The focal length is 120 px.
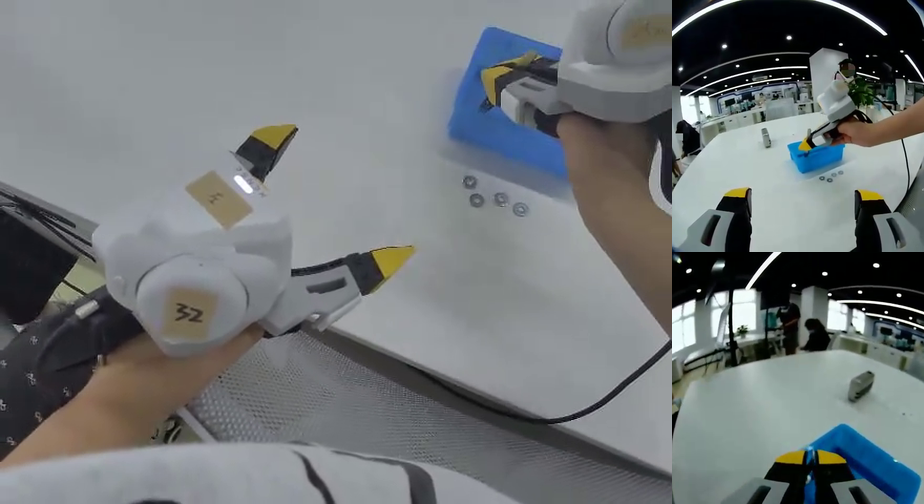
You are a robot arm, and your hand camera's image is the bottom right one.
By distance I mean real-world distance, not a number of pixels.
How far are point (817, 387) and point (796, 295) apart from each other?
4462 millimetres

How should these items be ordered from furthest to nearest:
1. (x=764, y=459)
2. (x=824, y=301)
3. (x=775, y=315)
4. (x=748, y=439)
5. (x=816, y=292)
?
1. (x=824, y=301)
2. (x=816, y=292)
3. (x=775, y=315)
4. (x=748, y=439)
5. (x=764, y=459)

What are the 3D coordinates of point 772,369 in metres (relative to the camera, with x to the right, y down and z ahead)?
(-0.115, -0.042, 0.549)

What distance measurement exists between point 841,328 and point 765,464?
5.678 metres

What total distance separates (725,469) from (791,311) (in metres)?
2.316

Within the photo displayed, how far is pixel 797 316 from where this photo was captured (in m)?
2.103

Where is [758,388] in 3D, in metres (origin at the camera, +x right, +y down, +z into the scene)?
(-0.134, 0.034, 0.391)

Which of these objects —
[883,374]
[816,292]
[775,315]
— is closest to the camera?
[883,374]

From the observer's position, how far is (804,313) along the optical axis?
3.484m

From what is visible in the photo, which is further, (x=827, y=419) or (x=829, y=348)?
(x=829, y=348)

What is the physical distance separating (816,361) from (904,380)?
1.680 feet

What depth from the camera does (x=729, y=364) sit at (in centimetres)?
178.3

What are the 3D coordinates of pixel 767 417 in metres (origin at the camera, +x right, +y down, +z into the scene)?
(-0.072, 0.091, 0.266)

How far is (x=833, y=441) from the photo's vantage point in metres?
0.173

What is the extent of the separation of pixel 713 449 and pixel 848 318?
6077 millimetres

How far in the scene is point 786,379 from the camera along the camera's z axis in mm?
452

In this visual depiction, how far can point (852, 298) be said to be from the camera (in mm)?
3725

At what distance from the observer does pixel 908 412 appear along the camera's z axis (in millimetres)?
253

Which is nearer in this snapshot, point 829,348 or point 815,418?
point 815,418

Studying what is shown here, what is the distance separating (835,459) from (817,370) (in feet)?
1.556

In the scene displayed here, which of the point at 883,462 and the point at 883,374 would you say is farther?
the point at 883,374

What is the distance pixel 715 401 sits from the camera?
316 millimetres

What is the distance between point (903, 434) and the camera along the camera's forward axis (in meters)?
0.184
